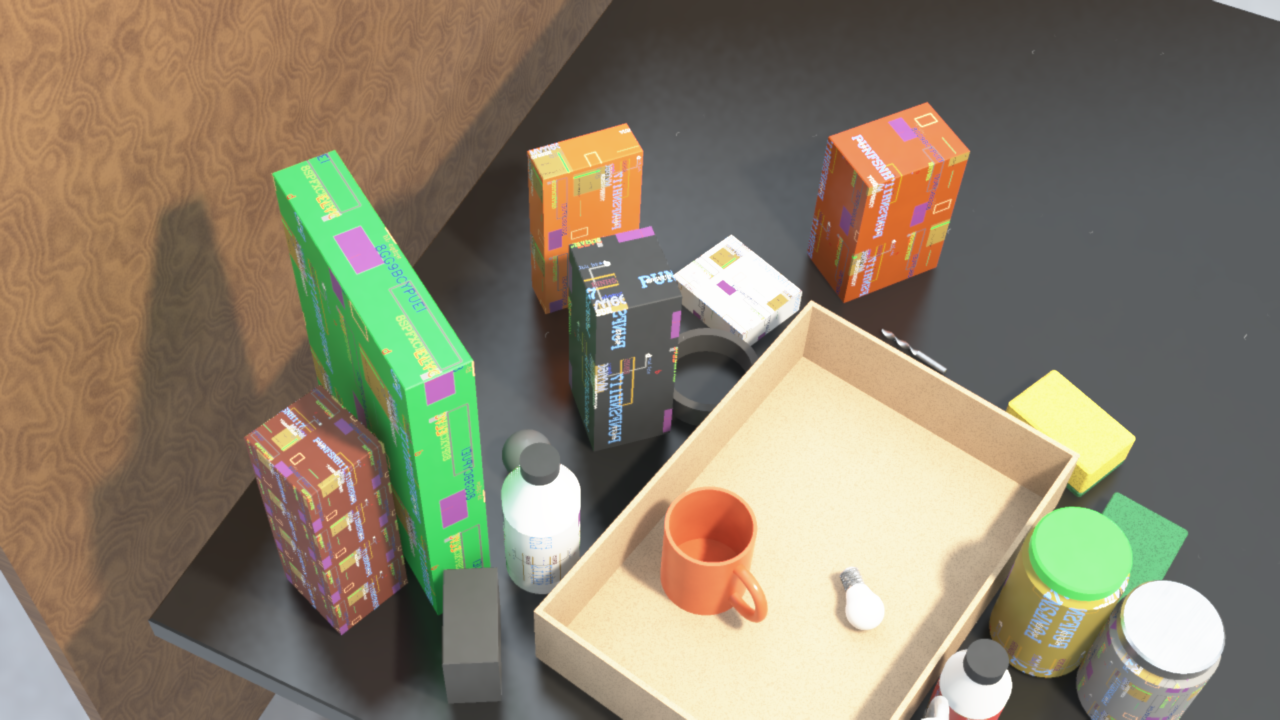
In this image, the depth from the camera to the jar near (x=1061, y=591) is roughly 1.1 m.
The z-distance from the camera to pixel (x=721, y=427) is 1.3 m.
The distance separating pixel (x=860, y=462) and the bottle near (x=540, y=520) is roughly 0.3 m.
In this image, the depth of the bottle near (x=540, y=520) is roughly 1.2 m.
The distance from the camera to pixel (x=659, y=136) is 1.6 m.
